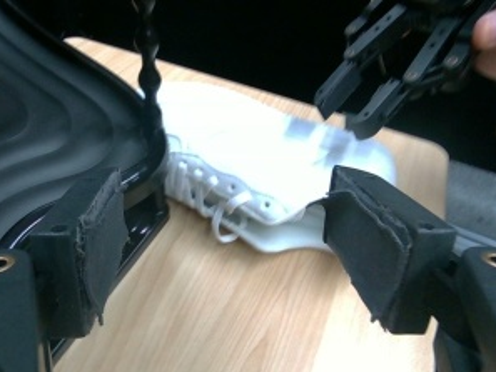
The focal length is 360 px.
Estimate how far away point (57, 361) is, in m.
0.259
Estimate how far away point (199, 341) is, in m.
0.275
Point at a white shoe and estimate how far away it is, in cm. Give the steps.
Location: (253, 155)
Edges: (241, 237), (284, 113)
Size in the image = sqrt((284 - 241)^2 + (237 - 113)^2) = 131 px
Physical size: about 11.5 cm
Distance from the camera = focal length * physical size / size in the image = 360 * 11.5 / 131 = 31.6 cm
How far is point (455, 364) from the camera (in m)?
0.065
